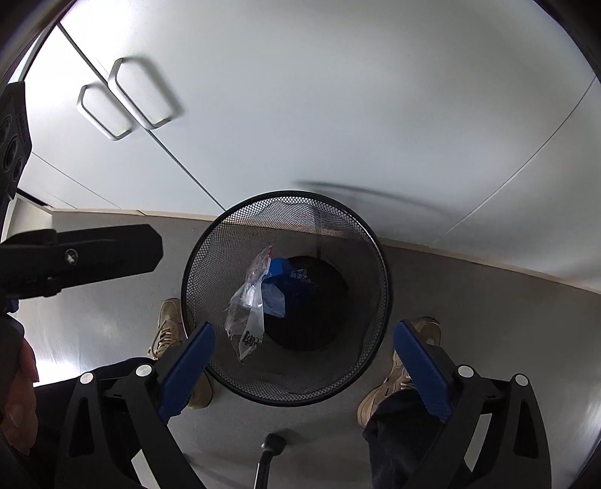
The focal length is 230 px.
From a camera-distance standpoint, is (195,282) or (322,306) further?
(322,306)

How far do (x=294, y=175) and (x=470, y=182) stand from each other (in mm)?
217

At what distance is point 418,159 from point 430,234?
22.3cm

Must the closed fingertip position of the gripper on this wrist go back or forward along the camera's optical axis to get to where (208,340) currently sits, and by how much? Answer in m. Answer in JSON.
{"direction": "back", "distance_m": 0.026}

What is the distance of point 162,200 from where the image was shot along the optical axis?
0.433 metres

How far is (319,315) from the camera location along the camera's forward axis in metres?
0.493

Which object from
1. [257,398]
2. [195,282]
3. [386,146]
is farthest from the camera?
[195,282]

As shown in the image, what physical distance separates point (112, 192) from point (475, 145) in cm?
67.0

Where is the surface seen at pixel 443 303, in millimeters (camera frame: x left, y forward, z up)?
(-339, 476, -105)

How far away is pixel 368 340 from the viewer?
10.17 inches

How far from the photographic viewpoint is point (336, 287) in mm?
502

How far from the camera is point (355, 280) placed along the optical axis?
49.7 cm

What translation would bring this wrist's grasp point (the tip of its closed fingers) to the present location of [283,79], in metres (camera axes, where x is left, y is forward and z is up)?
(0.016, 0.007, 0.172)

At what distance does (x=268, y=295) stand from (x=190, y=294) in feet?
0.434

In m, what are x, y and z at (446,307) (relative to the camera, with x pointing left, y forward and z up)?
(-0.347, 0.473, -0.115)

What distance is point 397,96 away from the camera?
5.14 inches

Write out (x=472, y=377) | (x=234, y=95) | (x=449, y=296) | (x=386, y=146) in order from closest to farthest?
(x=472, y=377) < (x=234, y=95) < (x=386, y=146) < (x=449, y=296)

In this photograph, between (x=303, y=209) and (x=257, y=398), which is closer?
(x=257, y=398)

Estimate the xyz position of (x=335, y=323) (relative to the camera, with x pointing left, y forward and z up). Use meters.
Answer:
(-0.074, 0.493, -0.140)

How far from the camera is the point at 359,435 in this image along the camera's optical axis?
406 mm

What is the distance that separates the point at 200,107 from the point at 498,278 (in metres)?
0.722

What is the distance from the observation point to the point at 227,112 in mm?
178

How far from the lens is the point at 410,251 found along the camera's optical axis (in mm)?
495

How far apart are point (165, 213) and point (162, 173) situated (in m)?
0.334

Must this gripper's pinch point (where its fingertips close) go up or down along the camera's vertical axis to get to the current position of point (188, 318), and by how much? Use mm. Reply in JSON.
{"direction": "down", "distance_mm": 38}

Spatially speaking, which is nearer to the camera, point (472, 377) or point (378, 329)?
point (472, 377)

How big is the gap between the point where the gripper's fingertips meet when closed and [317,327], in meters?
0.379
